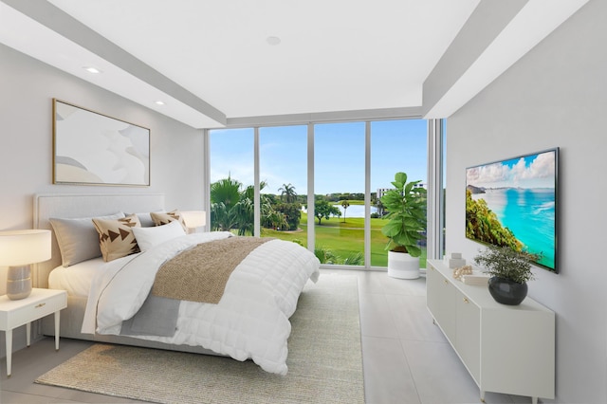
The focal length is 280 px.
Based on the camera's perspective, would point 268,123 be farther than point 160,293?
Yes

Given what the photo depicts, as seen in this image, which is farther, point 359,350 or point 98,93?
point 98,93

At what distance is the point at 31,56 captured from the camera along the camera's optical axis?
2.40 m

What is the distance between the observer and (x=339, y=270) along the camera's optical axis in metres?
4.80

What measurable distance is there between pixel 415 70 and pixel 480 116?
0.85 metres

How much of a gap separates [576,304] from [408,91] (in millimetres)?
2916

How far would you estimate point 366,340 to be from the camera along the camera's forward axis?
2.48 meters

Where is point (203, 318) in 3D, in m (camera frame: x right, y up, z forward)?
(-0.71, -0.82, 2.01)

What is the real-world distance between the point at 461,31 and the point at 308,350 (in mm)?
2851

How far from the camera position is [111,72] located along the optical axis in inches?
106

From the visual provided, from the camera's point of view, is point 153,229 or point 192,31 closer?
point 192,31

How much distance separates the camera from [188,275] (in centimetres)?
214

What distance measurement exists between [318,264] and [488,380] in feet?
6.89

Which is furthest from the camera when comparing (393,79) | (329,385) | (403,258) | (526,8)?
(403,258)

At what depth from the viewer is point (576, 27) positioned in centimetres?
152

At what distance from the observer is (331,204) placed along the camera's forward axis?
494 centimetres

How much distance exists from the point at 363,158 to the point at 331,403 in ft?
12.3

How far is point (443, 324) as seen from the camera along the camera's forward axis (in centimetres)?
241

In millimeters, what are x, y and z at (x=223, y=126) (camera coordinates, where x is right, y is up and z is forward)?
(-1395, 1313, 4934)

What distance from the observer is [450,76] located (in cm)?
253

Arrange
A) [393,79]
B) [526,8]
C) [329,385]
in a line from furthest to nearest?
[393,79], [329,385], [526,8]

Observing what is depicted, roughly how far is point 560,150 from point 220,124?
4.38 meters

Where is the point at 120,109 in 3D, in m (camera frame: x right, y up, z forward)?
(-2.18, 1.10, 3.38)
